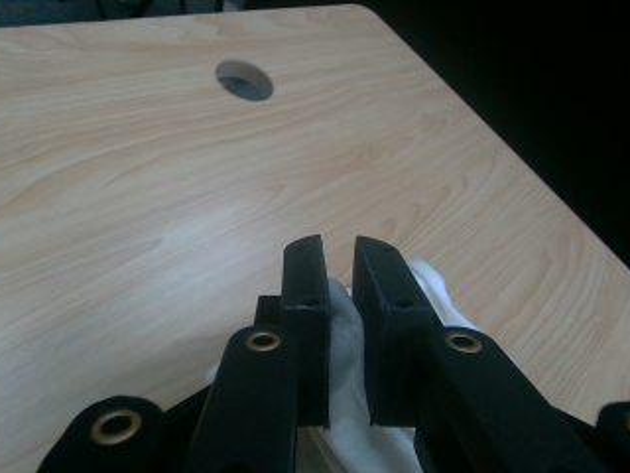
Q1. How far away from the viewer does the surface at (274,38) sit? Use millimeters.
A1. Approximately 402 mm

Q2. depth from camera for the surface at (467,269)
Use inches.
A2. Approximately 13.3 in

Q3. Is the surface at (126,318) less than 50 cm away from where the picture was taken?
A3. Yes

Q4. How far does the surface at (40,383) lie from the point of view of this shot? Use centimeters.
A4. Approximately 18.1 cm

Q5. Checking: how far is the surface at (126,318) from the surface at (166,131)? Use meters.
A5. Approximately 0.137 m

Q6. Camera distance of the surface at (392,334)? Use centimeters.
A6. Approximately 7.2 cm

